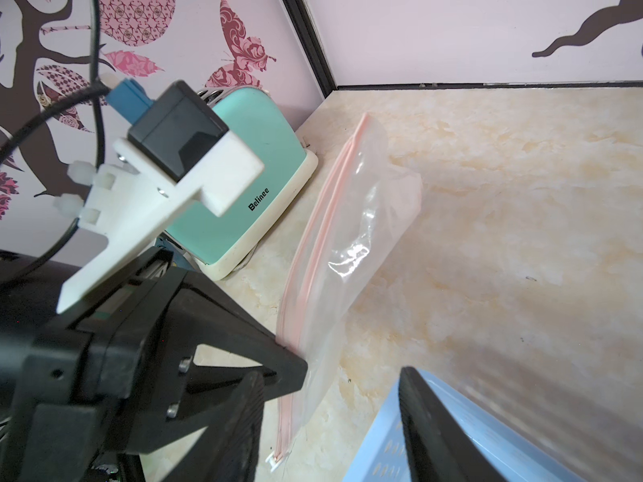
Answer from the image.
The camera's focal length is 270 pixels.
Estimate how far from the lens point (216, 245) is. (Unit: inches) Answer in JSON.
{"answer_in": 16.8}
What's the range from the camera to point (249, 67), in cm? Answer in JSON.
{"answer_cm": 58.8}
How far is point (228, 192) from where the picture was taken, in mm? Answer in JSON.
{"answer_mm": 113}
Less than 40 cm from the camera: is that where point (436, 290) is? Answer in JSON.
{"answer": true}
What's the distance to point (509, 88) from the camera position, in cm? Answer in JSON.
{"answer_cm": 41.5}
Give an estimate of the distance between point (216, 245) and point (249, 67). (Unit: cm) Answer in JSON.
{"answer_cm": 39.6}
